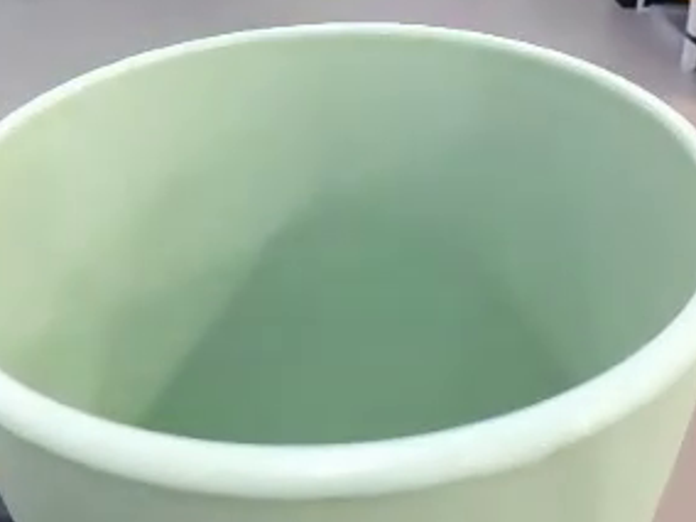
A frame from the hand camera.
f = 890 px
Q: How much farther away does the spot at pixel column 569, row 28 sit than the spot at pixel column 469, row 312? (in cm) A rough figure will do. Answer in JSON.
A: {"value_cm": 283}
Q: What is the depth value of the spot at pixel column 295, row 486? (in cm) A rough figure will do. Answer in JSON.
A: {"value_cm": 6}
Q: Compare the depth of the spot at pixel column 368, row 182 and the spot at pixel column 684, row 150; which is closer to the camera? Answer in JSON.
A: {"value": "spot at pixel column 684, row 150"}
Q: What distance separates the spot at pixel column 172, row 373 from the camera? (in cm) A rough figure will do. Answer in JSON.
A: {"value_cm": 14}
